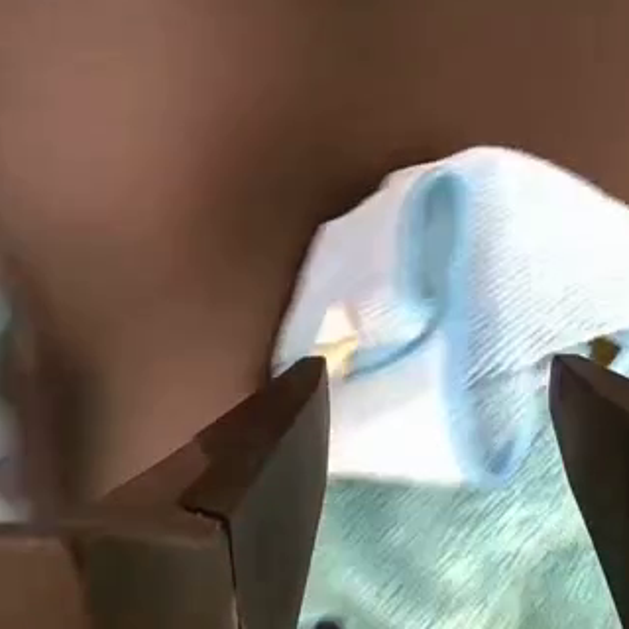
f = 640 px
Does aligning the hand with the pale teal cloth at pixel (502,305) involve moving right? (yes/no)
Yes.
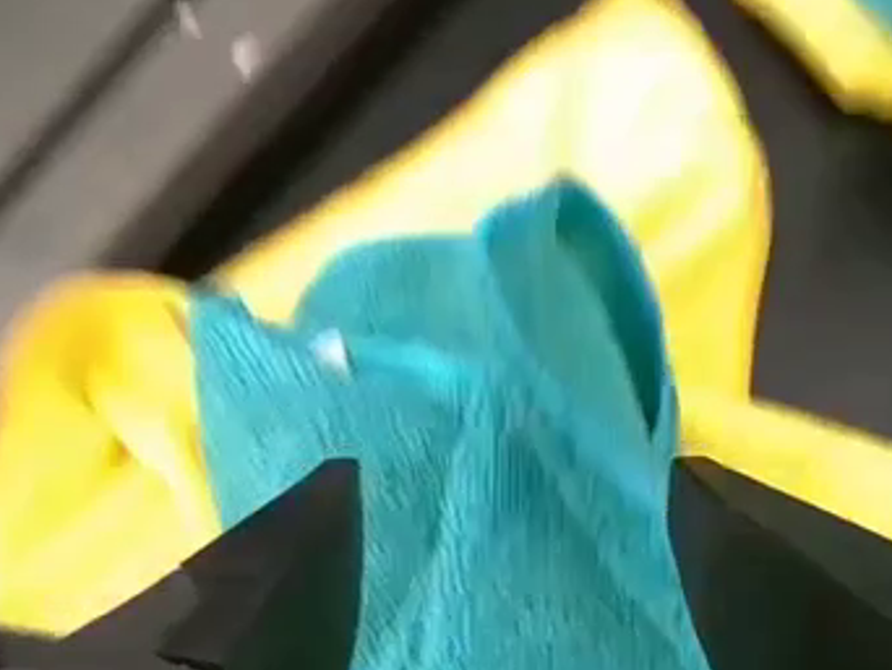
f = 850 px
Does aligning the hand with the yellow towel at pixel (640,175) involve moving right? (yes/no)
Yes.
